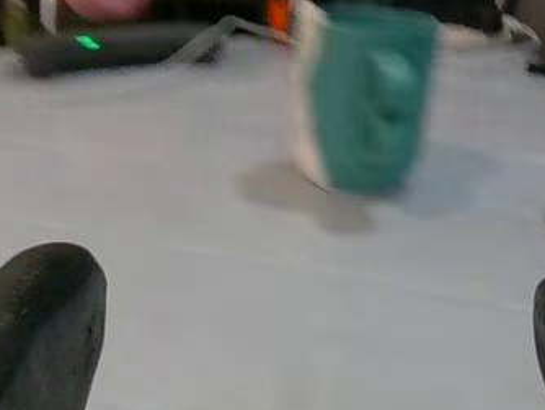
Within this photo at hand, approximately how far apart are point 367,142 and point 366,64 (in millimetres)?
39

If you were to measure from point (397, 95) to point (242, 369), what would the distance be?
0.159m

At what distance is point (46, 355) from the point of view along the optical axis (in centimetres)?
7.4

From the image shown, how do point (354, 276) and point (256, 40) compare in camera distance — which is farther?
point (256, 40)

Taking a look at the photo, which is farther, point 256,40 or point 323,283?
point 256,40

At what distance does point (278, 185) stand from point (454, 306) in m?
0.145

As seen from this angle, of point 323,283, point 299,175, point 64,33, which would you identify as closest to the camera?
point 323,283

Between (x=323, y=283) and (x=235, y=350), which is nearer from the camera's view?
(x=235, y=350)

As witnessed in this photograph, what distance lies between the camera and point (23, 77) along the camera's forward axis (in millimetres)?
607

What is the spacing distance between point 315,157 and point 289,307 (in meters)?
0.119

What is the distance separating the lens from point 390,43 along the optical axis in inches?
12.64

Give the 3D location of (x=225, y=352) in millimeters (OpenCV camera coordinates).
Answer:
(-17, 54, 243)

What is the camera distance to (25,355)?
0.069 metres

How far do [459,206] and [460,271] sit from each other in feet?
0.250

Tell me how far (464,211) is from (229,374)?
0.189 meters

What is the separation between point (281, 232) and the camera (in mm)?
335

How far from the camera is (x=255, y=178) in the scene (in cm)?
40.0

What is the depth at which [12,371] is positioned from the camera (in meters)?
0.066

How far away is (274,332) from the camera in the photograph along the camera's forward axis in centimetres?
25.6

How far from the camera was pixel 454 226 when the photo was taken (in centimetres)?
34.9

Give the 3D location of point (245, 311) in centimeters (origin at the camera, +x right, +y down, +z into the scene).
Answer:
(-1.1, 4.3, 26.9)

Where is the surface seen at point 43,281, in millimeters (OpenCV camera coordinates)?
(-29, 10, 82)

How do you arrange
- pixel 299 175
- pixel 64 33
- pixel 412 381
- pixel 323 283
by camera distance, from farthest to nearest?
1. pixel 64 33
2. pixel 299 175
3. pixel 323 283
4. pixel 412 381
